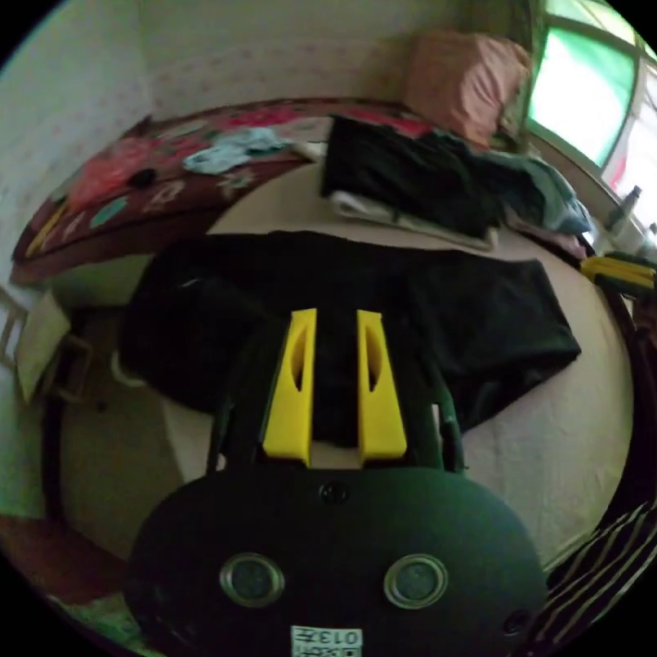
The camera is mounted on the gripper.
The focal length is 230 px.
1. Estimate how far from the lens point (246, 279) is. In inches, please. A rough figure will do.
11 inches from the camera.
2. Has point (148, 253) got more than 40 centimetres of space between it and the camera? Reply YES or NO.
YES
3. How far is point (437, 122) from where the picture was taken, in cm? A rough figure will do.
That's 113 centimetres.
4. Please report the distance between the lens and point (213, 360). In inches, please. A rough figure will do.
Its depth is about 9 inches.
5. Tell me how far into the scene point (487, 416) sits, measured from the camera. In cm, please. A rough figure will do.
It's about 23 centimetres away.
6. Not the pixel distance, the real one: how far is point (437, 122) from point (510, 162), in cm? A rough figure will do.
About 140 centimetres apart.
